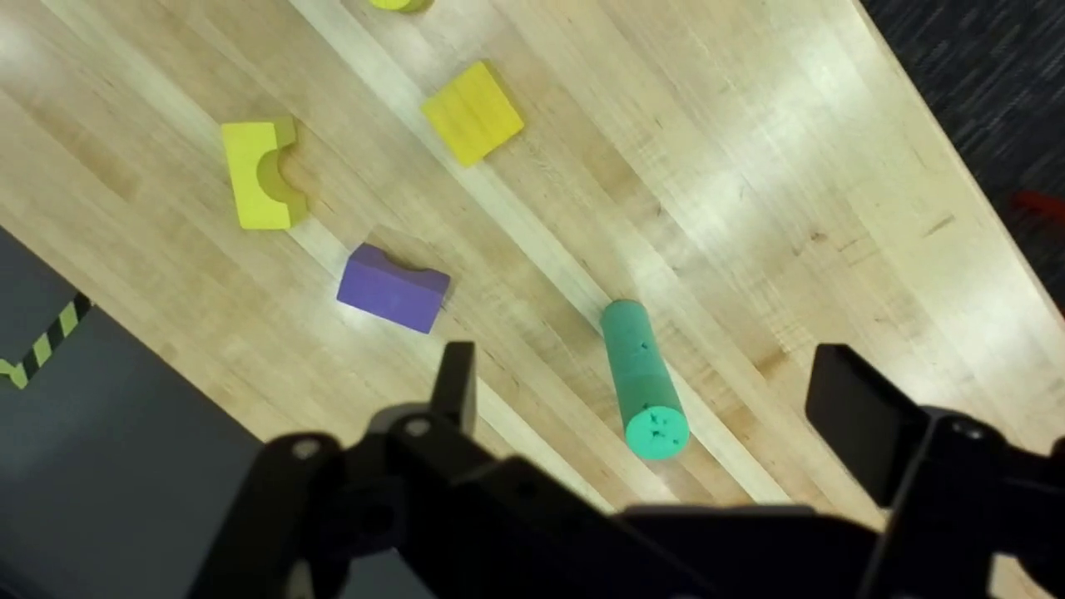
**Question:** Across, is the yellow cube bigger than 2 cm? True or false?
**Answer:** True

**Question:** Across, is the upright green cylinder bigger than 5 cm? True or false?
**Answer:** False

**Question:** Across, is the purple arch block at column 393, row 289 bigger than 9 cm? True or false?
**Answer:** False

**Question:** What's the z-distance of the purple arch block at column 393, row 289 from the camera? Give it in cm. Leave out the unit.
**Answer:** 45.9

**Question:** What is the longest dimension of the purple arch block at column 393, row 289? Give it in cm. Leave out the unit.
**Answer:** 7.7

